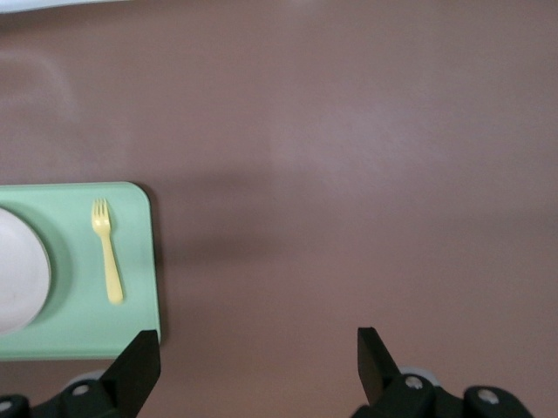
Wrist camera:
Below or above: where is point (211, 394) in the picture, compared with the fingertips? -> Below.
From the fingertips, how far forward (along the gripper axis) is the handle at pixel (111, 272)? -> 333 mm.
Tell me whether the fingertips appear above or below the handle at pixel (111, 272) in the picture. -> Below.
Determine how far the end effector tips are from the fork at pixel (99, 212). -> 417 mm.
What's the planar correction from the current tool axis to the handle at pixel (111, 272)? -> Left 240 mm, down 71 mm.
